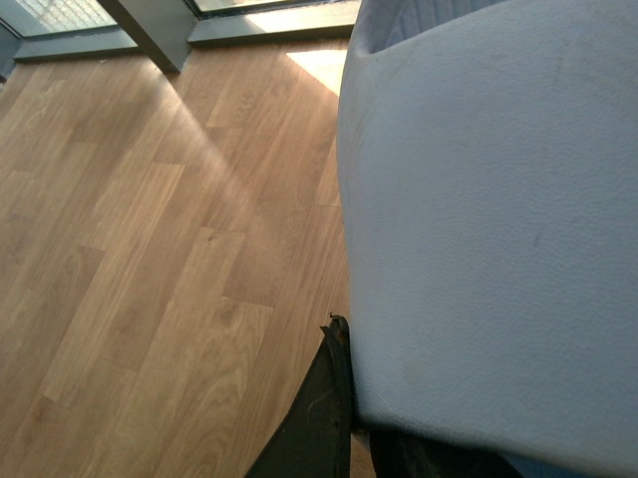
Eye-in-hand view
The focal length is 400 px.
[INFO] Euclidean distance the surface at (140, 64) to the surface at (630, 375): 1.335 meters
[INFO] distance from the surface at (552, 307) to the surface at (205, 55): 1.142 meters
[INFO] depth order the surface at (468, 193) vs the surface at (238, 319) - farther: the surface at (238, 319)
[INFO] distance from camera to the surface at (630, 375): 0.062 meters
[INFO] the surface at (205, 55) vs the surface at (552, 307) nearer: the surface at (552, 307)
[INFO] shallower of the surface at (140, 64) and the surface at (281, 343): the surface at (281, 343)
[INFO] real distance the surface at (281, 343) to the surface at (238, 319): 0.098 meters
